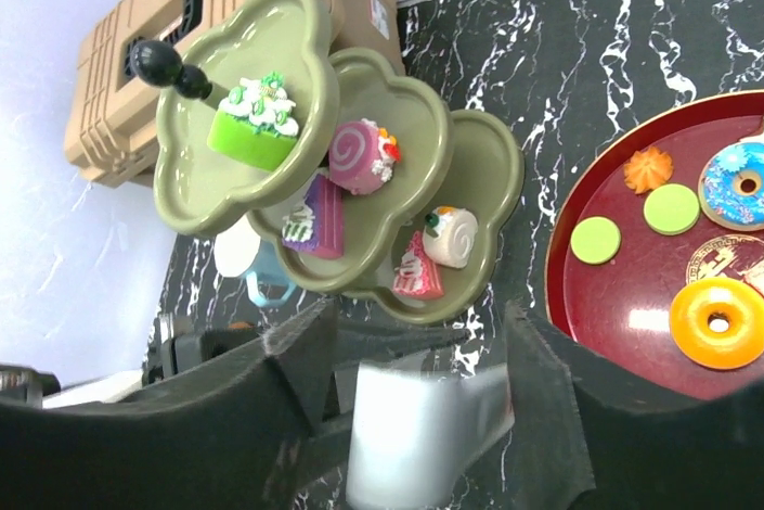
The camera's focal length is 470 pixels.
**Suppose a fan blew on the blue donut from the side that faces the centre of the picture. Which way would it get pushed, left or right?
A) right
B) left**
A) right

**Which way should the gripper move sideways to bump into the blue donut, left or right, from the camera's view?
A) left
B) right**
B) right

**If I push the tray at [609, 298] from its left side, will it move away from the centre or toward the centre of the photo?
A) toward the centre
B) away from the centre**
B) away from the centre

